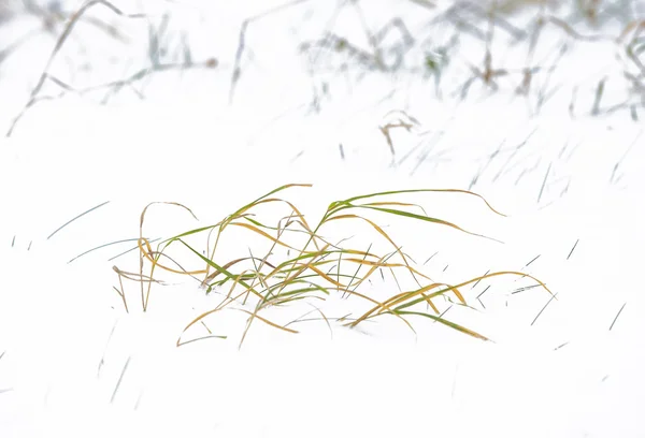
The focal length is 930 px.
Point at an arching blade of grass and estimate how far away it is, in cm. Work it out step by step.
Pixel: (446, 323)
Edge pixels: (397, 311), (489, 339)
Size in pixels = √((489 - 397)² + (339 - 311)²) = 96 px
Real size ≈ 11.6 cm
Depth = focal length · real size / size in pixels = 930 · 11.6 / 96 = 112.4 cm
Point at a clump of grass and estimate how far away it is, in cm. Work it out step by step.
Pixel: (309, 264)
Edge pixels: (118, 271), (538, 280)
Size in pixels = √((538 - 118)² + (280 - 271)²) = 420 px
Real size ≈ 54.0 cm
Depth = focal length · real size / size in pixels = 930 · 54.0 / 420 = 119.6 cm
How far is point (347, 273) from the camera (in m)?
1.247
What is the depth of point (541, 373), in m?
1.092
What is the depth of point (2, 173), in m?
1.431
